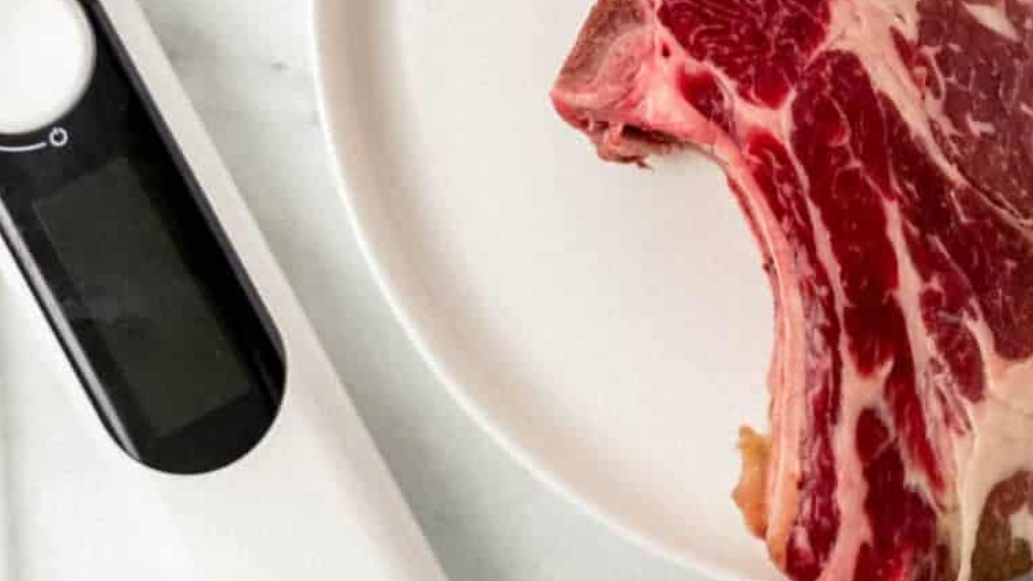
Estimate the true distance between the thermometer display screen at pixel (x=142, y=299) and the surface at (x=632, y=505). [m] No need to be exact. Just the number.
0.10
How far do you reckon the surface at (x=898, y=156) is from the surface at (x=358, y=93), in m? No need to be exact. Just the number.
0.11
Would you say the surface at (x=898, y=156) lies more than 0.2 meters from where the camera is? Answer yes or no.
yes
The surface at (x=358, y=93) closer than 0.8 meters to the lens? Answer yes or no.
yes
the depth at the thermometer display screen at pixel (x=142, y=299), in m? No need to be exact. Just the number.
0.58
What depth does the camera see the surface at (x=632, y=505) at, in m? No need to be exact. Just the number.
0.58
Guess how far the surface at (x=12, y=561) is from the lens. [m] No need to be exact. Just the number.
0.61
